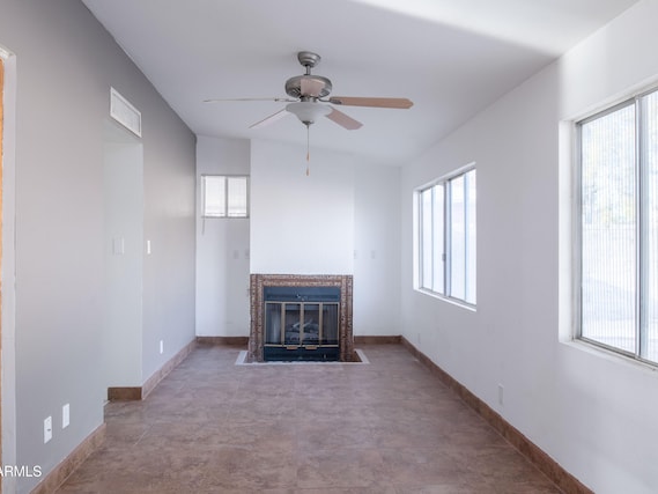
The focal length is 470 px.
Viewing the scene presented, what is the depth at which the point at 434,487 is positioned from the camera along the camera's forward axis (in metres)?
2.55

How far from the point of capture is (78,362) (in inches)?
108

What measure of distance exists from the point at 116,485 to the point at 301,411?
4.97ft

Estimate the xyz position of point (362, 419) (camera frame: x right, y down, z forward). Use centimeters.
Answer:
(26, 132, 356)

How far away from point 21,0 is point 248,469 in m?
2.68

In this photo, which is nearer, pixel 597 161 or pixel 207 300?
pixel 597 161

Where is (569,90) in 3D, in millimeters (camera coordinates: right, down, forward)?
(1314, -853, 2545)

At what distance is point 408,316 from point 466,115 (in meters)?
2.89

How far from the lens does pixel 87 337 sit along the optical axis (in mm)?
2852

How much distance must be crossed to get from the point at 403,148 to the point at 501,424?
3.11 metres

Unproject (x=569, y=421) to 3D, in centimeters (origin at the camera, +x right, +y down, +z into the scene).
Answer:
(129, 94, 250)

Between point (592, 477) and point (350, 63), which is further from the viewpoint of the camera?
point (350, 63)

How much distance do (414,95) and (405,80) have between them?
0.96 ft

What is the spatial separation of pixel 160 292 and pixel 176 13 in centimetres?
261

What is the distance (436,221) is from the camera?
17.0ft

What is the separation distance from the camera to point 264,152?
19.0 ft

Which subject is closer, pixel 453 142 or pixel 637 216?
pixel 637 216

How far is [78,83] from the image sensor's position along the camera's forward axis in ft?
8.98

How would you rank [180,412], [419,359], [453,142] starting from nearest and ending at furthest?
[180,412], [453,142], [419,359]

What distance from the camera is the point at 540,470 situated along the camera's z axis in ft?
9.00

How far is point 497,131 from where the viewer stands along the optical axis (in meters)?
3.42

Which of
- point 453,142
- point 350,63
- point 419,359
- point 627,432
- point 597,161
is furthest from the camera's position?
point 419,359

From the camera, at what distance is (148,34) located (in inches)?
119
